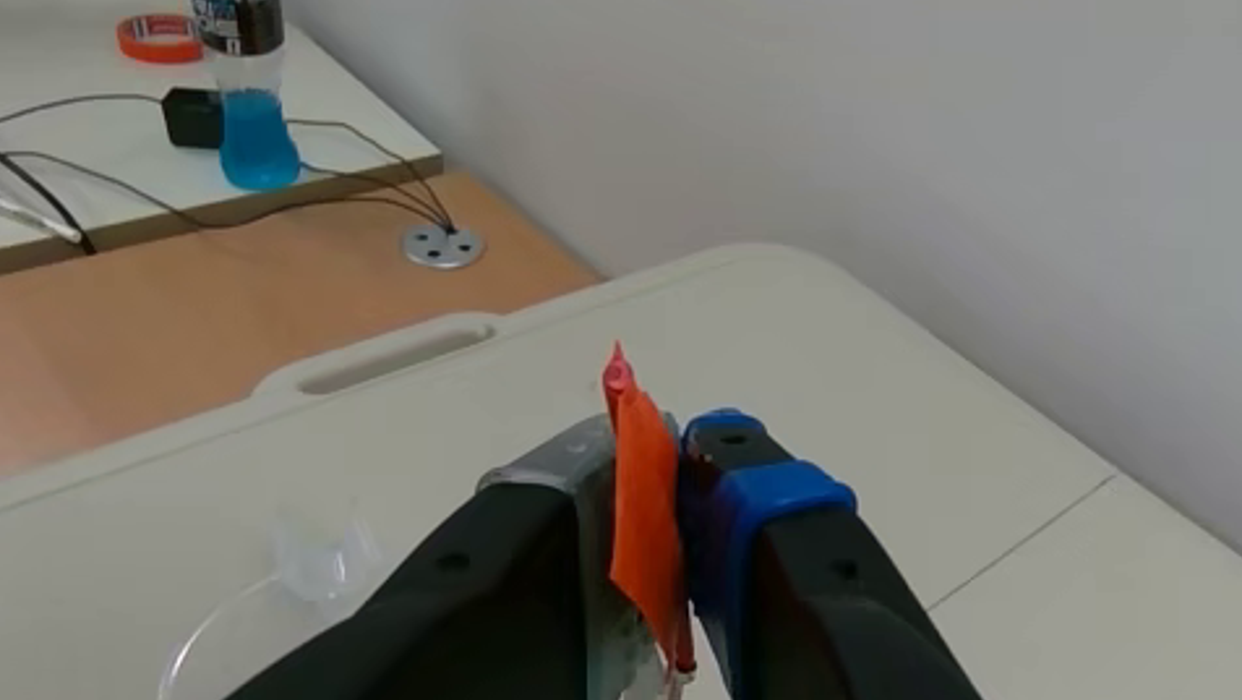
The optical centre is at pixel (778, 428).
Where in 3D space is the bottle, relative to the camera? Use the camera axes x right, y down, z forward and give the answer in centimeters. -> (-45.0, -35.4, 84.1)
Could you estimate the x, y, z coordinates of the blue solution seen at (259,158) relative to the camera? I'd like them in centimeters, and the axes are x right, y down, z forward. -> (-48.4, -25.2, 95.0)
